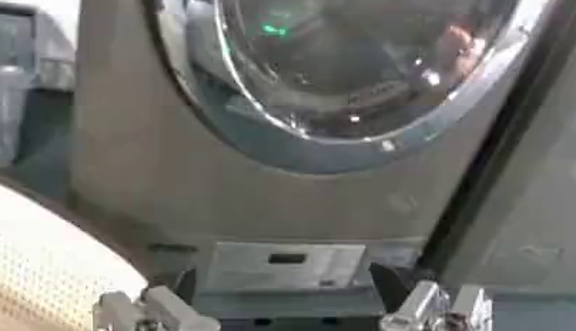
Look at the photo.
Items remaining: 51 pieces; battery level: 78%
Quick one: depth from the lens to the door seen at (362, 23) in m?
approx. 0.658 m

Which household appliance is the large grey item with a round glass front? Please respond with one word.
Washer

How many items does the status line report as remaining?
There are 51 pieces remaining.

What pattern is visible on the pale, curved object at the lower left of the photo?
It bears a regular pattern of small dots or perforations.

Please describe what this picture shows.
The picture shows the front of a grey front-loading laundry machine with a round glass door, with gripper fingers at the bottom edge and a pale, dotted object at the lower left.

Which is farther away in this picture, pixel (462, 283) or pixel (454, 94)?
pixel (462, 283)

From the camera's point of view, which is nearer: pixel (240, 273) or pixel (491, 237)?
pixel (240, 273)

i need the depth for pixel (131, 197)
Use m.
approx. 0.677 m

